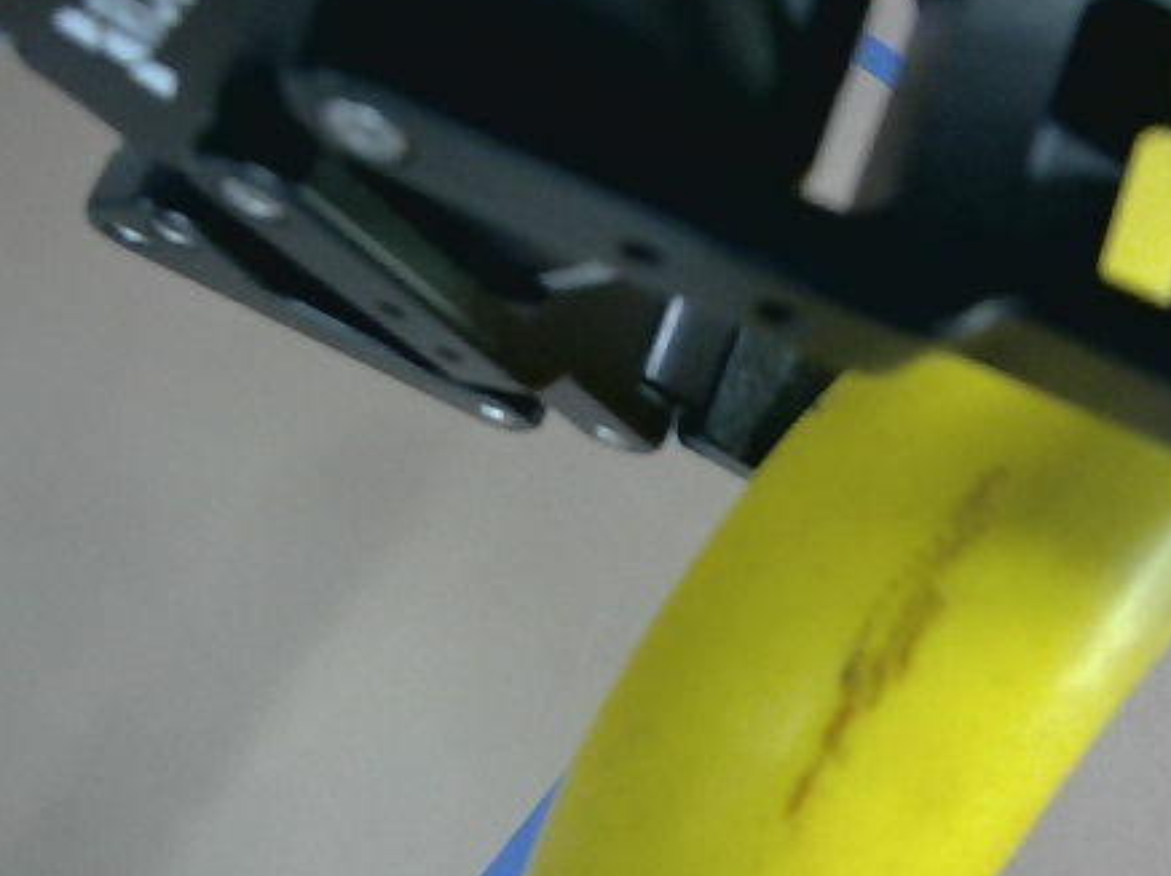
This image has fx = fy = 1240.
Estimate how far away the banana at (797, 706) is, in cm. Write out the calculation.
True size ≈ 3.9 cm
Endpoints: (663, 608), (1008, 862)
Size in the image = √((1008 − 663)² + (862 − 608)²) = 428 px
Depth = focal length × true size / size in the image = 1240 × 3.9 / 428 = 11.3 cm
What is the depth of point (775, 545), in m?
0.114
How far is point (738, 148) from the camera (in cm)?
7.9
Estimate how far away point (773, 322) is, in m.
0.088
